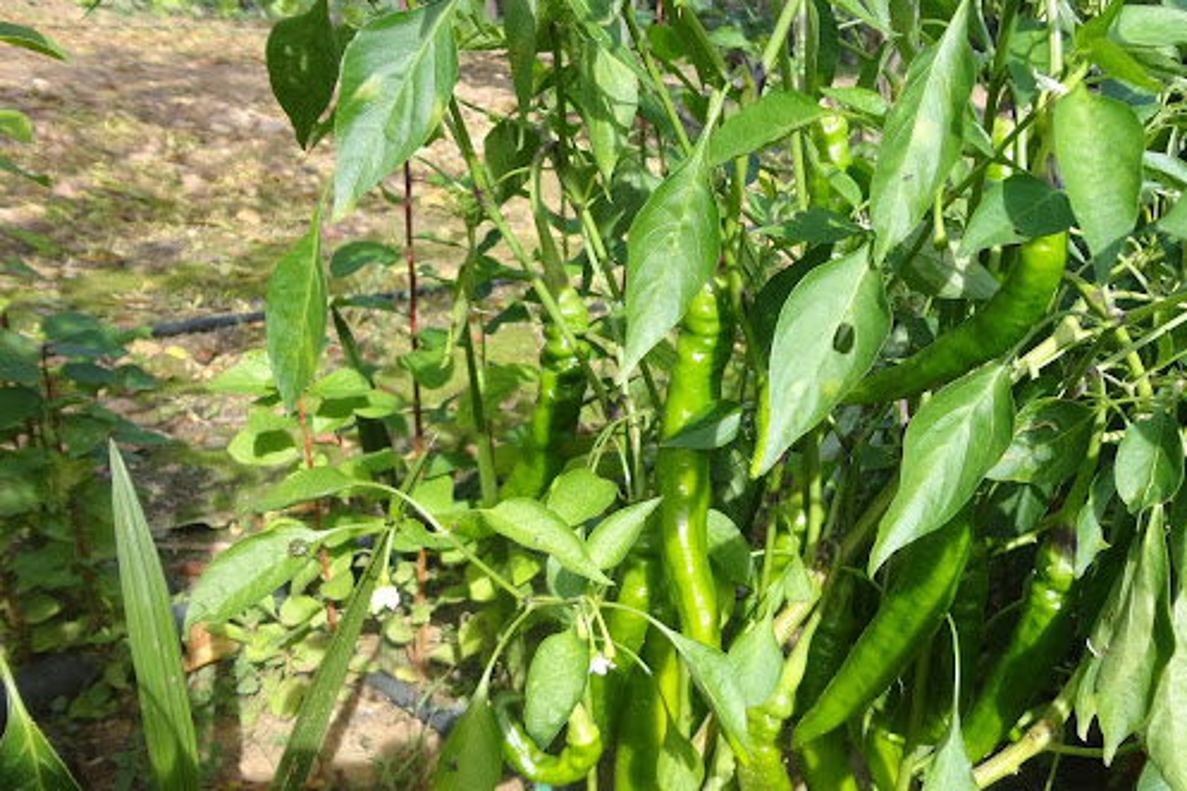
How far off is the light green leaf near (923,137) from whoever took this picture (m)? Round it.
0.51
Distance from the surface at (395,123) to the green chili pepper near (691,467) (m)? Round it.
0.24
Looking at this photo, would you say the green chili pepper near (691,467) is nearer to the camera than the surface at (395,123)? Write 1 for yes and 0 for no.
0
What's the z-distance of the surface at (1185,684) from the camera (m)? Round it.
0.64
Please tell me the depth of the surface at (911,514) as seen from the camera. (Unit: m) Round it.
0.54
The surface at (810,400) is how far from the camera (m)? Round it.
0.53
